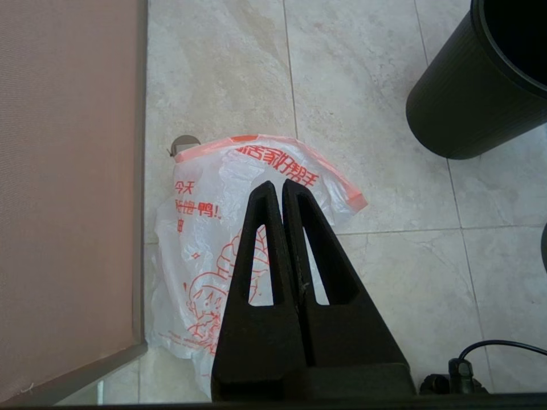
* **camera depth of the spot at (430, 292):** 0.702 m
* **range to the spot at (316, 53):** 0.817 m
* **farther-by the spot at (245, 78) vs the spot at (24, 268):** 0.462 m
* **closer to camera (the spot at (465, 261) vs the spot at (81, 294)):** The spot at (81, 294)
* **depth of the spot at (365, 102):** 0.797 m
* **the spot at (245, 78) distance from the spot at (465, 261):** 0.565 m
